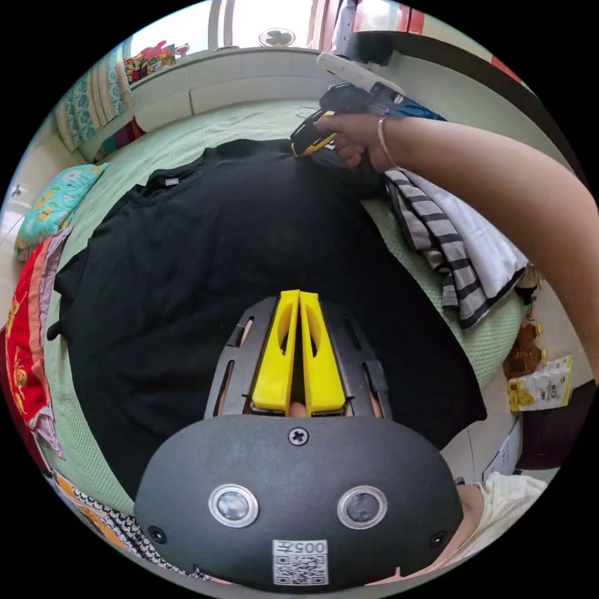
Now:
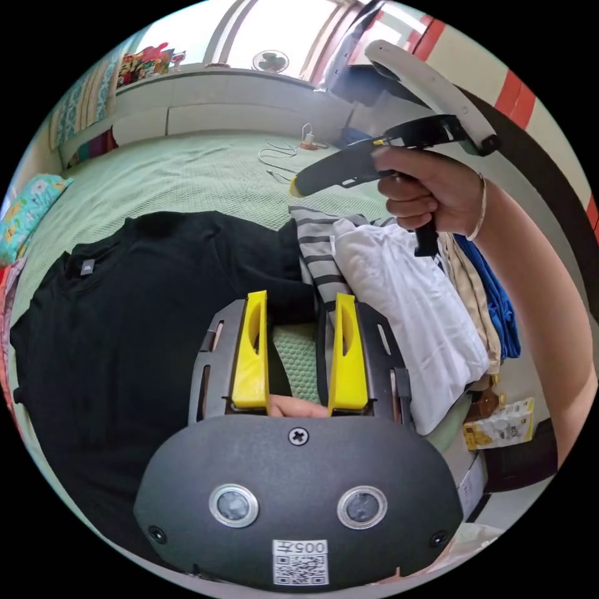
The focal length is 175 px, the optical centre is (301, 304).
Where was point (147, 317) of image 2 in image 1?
[249, 193]
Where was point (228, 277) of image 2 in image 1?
[312, 171]
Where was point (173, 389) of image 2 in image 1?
[282, 231]
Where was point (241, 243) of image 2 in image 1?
[314, 155]
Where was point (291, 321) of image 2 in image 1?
[367, 196]
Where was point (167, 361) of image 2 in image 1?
[274, 215]
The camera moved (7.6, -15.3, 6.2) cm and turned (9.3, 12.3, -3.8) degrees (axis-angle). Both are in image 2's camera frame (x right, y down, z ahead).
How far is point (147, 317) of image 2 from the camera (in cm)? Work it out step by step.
In image 1: (249, 193)
Lens distortion: too large to triangulate
Depth: about 17.0 cm
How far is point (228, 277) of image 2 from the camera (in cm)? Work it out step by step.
In image 1: (312, 171)
Lens distortion: too large to triangulate
Depth: about 23.1 cm
